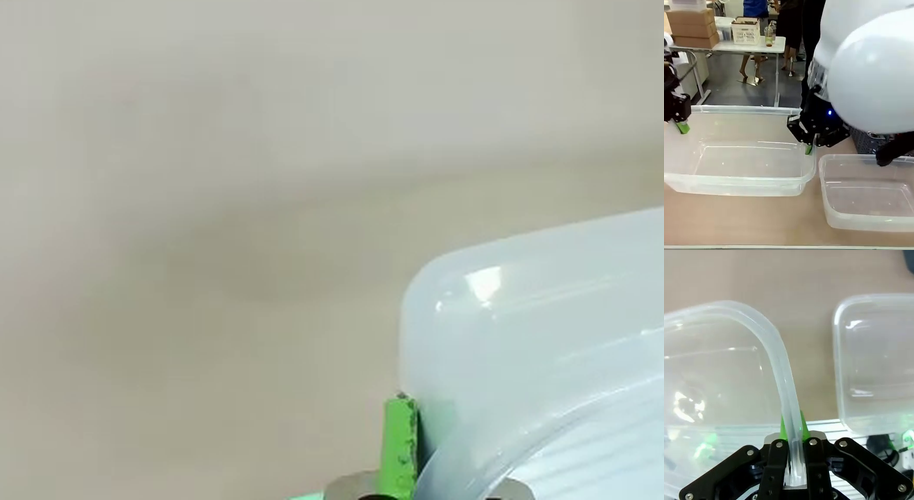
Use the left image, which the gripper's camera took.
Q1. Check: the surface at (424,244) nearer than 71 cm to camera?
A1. Yes.

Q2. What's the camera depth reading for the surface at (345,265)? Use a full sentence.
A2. The camera sees the surface at (345,265) at a depth of 36.4 cm.

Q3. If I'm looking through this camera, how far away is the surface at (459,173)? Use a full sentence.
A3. The surface at (459,173) has a depth from the camera of 35.9 cm.

